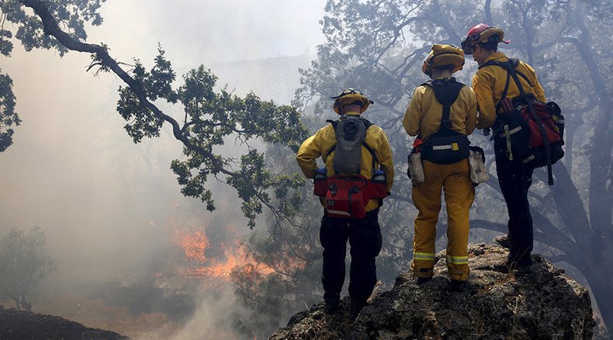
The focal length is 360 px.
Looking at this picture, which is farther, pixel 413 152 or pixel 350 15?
pixel 350 15

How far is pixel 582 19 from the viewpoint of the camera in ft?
64.2

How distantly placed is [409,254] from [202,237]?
3265 centimetres

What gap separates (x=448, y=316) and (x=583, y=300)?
1.29 m

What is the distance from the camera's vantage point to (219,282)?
3528 centimetres

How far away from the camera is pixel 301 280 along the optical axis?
17078 mm

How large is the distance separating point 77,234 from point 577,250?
53.7 m

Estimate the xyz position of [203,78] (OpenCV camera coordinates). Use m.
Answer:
(-2.79, -2.47, 9.79)

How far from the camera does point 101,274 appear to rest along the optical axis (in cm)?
3859

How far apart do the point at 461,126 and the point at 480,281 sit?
151cm

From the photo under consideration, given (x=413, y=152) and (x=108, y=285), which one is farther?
(x=108, y=285)

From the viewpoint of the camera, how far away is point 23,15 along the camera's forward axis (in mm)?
12734

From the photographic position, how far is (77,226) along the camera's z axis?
5012 cm

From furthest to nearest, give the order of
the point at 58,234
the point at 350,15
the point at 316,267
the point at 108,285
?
the point at 58,234
the point at 108,285
the point at 350,15
the point at 316,267

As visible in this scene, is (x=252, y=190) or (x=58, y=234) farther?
(x=58, y=234)

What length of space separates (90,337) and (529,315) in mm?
11268

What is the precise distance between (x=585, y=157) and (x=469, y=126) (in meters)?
38.9

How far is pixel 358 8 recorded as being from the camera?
2080 centimetres

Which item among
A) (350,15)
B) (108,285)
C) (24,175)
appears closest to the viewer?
(350,15)

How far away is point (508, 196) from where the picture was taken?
143 inches

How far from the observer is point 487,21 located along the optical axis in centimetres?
1883

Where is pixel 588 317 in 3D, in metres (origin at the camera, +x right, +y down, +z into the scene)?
(2.55, 1.34, 3.26)

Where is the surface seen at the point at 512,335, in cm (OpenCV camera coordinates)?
(164, 132, 288)
